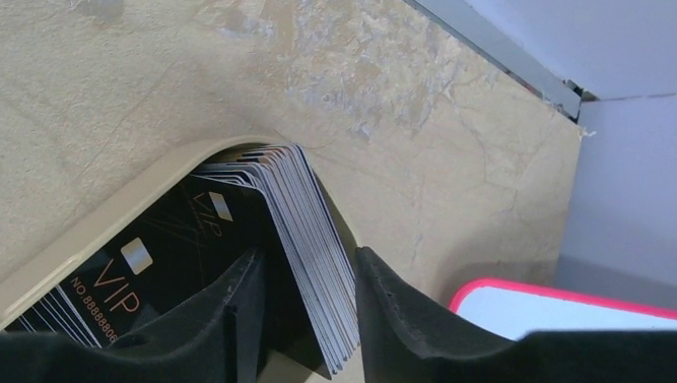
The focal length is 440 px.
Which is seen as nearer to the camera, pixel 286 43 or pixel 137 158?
pixel 137 158

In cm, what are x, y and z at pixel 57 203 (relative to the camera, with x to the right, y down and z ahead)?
(-10.2, 0.4, 15.2)

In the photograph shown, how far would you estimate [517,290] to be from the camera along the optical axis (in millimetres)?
290

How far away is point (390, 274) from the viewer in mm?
116

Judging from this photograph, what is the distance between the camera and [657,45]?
0.337m

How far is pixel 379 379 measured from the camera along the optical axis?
0.087 meters

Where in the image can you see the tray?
(78, 238)

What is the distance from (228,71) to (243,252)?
87 mm

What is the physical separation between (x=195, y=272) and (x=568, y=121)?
0.363 m

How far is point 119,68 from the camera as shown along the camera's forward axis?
0.163 meters

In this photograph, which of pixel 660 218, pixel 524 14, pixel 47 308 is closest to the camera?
pixel 47 308

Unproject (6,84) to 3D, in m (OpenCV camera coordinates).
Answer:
(-0.110, -0.036, 0.140)

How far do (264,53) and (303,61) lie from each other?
0.022 metres

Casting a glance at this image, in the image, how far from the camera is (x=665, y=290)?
0.383 metres

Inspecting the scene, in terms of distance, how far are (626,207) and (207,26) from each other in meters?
0.403

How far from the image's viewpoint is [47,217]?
151 mm

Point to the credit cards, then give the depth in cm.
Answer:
[312,228], 14.2 cm

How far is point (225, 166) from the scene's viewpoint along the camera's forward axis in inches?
5.39

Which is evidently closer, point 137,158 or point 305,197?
point 305,197
